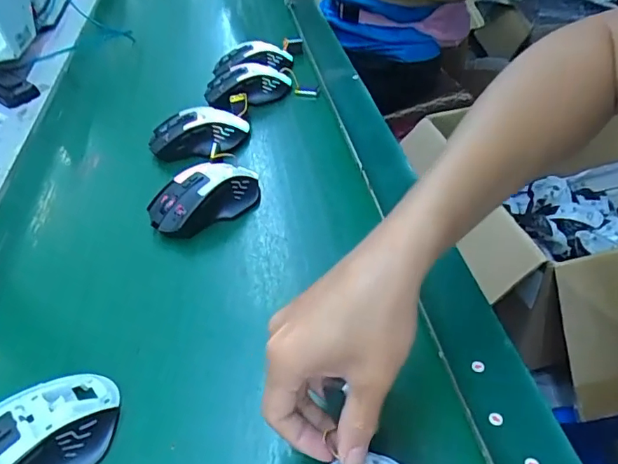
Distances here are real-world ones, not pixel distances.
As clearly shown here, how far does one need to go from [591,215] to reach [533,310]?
11.35 inches

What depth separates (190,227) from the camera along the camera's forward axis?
0.475 meters

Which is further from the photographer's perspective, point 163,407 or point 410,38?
point 410,38

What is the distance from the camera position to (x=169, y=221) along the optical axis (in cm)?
47.4

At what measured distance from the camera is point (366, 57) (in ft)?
3.459

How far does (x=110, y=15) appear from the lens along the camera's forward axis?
122.4cm

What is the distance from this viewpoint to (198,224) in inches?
18.82

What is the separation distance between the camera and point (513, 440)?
1.003ft

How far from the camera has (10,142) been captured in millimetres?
665

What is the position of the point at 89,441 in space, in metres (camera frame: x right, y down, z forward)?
(-0.143, 0.136, 0.324)

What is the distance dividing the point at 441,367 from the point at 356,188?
0.718 ft

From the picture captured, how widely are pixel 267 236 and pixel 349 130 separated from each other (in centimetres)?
19.5

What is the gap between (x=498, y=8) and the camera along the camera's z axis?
1859mm

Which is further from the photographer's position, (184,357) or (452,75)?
(452,75)

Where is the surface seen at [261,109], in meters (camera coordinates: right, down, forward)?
(-0.063, -0.160, 0.651)

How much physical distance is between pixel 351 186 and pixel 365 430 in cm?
29.5

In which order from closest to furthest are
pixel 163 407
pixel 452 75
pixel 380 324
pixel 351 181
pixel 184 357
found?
pixel 380 324, pixel 163 407, pixel 184 357, pixel 351 181, pixel 452 75

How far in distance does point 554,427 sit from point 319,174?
1.082 feet

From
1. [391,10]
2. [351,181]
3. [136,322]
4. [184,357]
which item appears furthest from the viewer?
[391,10]

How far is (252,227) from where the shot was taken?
0.481 metres

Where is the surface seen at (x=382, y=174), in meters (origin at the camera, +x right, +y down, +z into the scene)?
(0.075, -0.059, 0.512)

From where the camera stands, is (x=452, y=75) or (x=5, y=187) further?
(x=452, y=75)

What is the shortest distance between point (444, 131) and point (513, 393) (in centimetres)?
53.5
